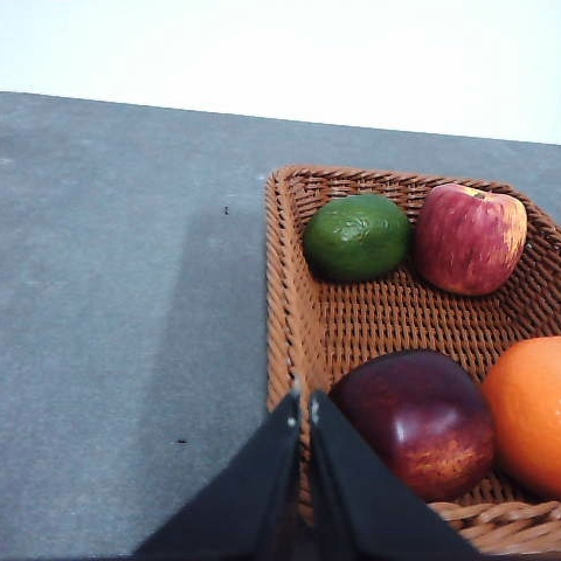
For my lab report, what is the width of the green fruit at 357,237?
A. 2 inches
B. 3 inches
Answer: B
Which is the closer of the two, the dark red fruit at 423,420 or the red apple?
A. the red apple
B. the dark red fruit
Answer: B
